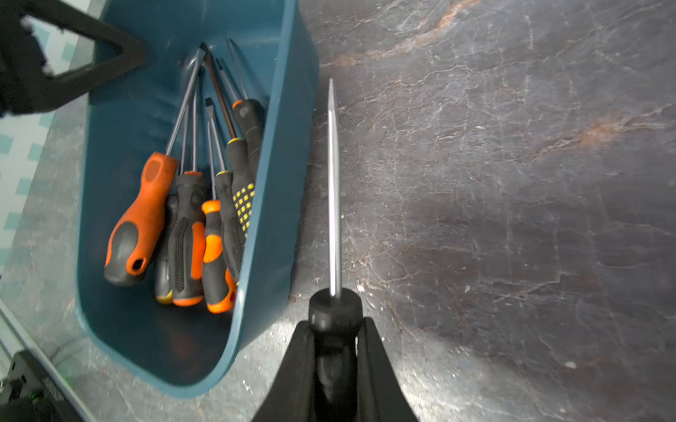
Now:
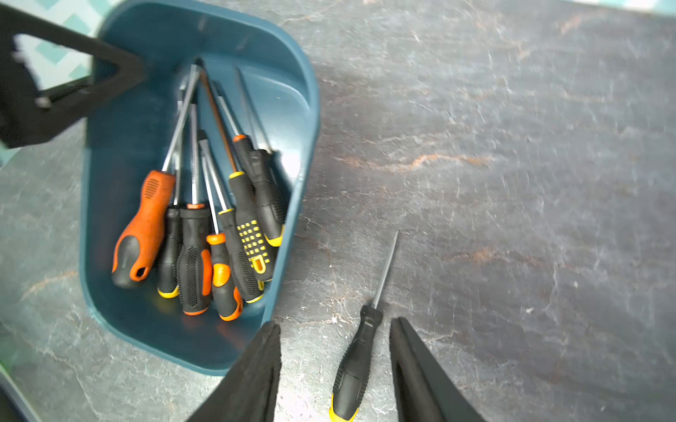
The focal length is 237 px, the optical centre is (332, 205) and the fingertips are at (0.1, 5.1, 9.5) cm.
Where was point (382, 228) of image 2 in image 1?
[406, 141]
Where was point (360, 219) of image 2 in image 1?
[371, 139]
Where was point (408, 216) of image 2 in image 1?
[447, 110]
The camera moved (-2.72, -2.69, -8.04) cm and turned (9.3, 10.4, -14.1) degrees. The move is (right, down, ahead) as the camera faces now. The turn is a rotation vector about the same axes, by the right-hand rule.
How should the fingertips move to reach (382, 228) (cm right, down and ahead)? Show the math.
Match in image 1: (406, 141)
Lens distortion: small, but non-square pixels can throw off triangulation
Estimated depth ~ 25.6 cm
Right of the camera ~ 5.3 cm
Down from the camera ~ 2.3 cm
Offset = (right, down, depth) - fingertips = (5.3, 2.3, 25.6) - (0.1, 5.1, 9.5) = (5.2, -2.8, 16.1) cm
Between the fingers? no
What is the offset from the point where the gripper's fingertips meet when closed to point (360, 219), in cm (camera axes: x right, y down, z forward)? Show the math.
Match in image 1: (371, 139)
Lens distortion: small, but non-square pixels can throw off triangulation
Estimated depth ~ 26.3 cm
Right of the camera = (x - centre x) * depth / focal length = (360 - 332) * 26.3 / 237 = 3.1 cm
Down from the camera = (y - centre y) * depth / focal length = (219 - 205) * 26.3 / 237 = 1.6 cm
Offset = (right, down, depth) - fingertips = (3.1, 1.6, 26.3) - (0.1, 5.1, 9.5) = (3.0, -3.5, 16.8) cm
Between the fingers? no
